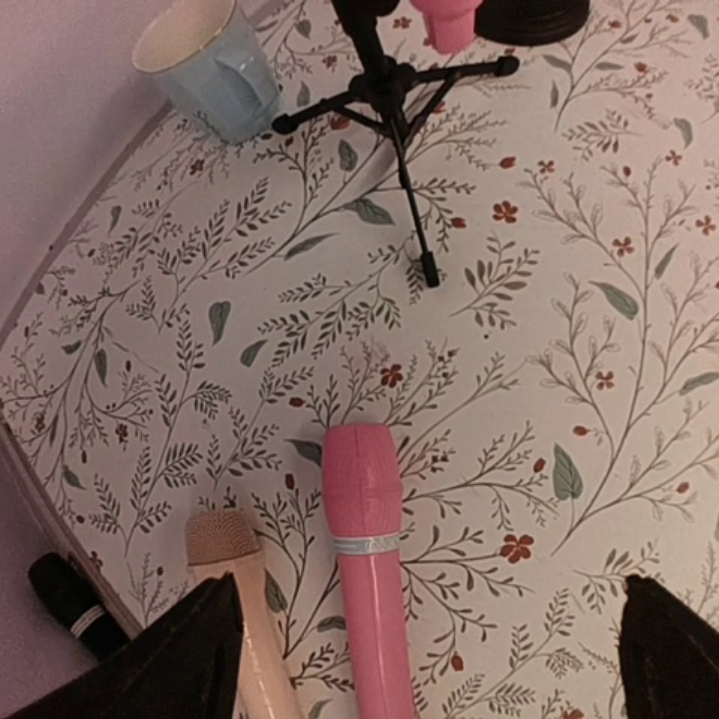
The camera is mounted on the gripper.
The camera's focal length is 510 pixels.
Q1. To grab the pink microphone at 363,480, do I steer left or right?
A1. left

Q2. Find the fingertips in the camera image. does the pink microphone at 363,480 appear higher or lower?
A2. The pink microphone at 363,480 is higher in the camera image.

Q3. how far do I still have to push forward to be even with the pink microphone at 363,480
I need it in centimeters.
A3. The pink microphone at 363,480: 14.1 cm.

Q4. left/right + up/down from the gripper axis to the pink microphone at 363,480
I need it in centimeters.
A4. It's 3.4 cm left and 8.2 cm down.

